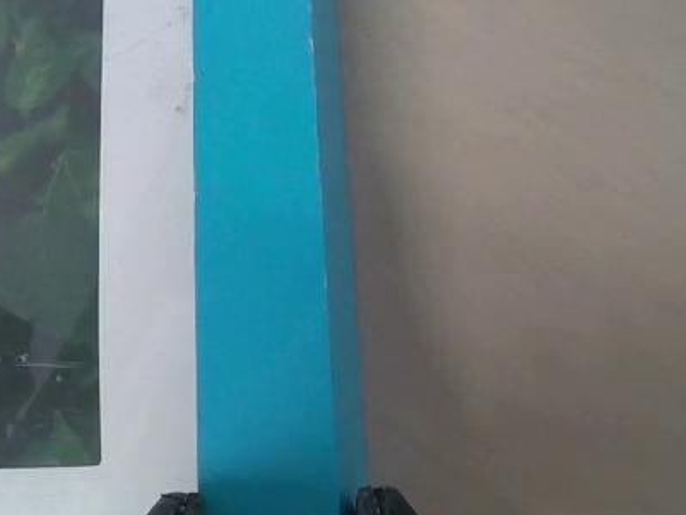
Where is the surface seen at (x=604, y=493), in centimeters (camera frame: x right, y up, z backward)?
(3.6, -3.2, -9.3)

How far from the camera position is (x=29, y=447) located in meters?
0.106

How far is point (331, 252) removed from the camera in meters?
0.092

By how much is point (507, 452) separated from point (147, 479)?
0.180 feet

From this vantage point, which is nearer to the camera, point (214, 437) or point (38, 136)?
point (214, 437)

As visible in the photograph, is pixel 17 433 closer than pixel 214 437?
No

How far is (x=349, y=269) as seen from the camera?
0.340 ft

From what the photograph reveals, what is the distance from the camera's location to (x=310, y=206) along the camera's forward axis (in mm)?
91

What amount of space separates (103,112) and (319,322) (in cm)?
6.2

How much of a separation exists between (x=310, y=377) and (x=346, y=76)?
0.056 meters

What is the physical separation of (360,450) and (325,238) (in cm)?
3.1

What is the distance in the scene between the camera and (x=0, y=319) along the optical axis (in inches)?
4.45

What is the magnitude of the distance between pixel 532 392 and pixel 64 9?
10.9cm

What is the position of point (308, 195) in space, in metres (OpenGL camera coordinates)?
(-0.005, 0.008, -0.091)

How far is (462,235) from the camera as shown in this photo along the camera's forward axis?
106mm

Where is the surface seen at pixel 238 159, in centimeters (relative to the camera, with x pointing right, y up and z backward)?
(-1.5, 1.4, -9.5)

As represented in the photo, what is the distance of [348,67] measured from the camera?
11.7 cm

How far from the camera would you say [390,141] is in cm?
11.2

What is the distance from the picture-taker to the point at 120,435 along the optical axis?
4.10 inches

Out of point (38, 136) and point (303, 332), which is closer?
point (303, 332)
